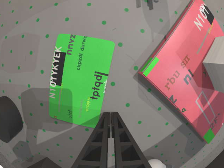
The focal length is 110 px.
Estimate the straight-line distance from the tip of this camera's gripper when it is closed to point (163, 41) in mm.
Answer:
91

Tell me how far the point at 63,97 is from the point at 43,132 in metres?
0.061

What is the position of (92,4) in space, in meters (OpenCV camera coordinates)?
(-0.018, -0.075, 0.081)

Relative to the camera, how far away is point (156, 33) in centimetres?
8.9

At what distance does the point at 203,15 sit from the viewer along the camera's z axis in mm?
74

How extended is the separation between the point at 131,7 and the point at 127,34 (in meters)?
0.029

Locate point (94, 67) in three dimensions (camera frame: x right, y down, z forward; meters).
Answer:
(-0.015, -0.014, 0.092)

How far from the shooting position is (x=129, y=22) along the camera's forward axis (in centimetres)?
8.6

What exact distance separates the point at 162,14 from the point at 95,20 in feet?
0.218

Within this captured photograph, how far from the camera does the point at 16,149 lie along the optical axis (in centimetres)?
11.3

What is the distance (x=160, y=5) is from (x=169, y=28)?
0.027 metres

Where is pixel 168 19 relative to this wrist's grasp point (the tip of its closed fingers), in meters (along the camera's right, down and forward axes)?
(0.059, -0.099, -0.017)

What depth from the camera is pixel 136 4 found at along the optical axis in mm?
82

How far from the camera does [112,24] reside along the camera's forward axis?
3.38 inches

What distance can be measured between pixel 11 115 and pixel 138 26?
16.8cm

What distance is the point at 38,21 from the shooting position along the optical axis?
0.080 m

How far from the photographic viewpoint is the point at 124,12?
84mm

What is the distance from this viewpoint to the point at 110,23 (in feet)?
0.281

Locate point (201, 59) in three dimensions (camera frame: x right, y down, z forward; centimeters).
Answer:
(9.4, -2.6, 8.4)

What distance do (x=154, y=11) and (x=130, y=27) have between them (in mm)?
33
